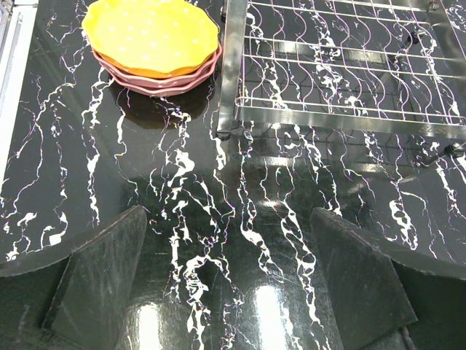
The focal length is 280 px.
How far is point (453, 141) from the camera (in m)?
0.469
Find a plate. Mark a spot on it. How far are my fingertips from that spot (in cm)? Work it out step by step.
Where the fingertips would meet: pixel (230, 214), depth ≈ 14.9 cm
Plate: pixel (153, 39), depth ≈ 42.9 cm
Forward = object depth - fingertip depth = 42.9 - 14.9 = 28.0 cm
Right of the fingertips ≈ -12.1 cm
Down from the fingertips ≈ -22.9 cm
Straight-line distance = sqrt(forward^2 + right^2 + down^2) = sqrt(28.0^2 + (-12.1)^2 + (-22.9)^2) = 38.1 cm
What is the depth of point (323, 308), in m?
0.346
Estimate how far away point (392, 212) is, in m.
0.407
